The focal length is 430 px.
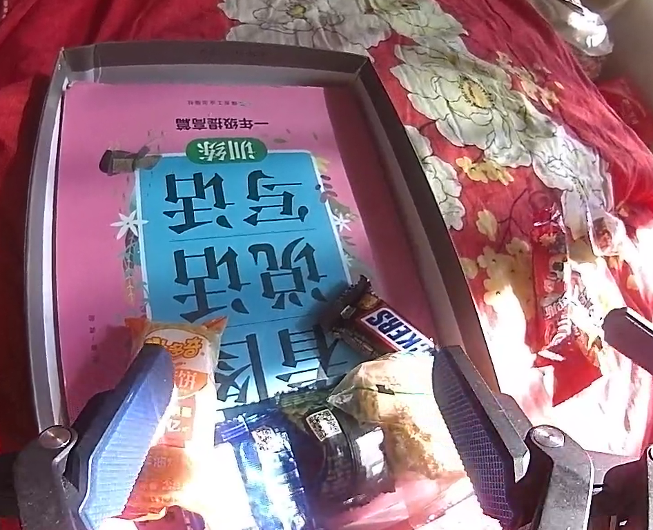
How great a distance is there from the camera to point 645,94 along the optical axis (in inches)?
50.16

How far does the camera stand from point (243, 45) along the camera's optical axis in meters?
0.262

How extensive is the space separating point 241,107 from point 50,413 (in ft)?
0.720

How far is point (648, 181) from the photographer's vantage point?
409 millimetres

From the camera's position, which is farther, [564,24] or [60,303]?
[564,24]

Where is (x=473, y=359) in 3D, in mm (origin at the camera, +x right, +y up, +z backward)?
(86, -56, -235)

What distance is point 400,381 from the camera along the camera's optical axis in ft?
0.590

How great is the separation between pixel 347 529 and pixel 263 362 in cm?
9.6

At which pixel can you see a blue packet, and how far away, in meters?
[261,484], 0.167 meters

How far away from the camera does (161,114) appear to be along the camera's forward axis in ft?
0.802

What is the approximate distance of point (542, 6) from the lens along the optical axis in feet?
3.719

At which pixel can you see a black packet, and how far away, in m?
(351, 456), 0.180 m

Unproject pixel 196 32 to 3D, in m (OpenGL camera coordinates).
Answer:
(-0.102, 0.183, -0.290)

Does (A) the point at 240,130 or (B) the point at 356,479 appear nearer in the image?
(B) the point at 356,479

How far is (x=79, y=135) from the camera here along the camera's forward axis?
0.712 ft

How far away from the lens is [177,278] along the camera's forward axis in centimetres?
21.2

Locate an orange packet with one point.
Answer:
(178, 352)

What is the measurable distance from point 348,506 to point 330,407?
0.167 ft

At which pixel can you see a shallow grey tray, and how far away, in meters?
[40,249], 0.175 meters

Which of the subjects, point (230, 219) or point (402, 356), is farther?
point (230, 219)

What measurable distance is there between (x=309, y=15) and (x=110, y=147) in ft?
0.759
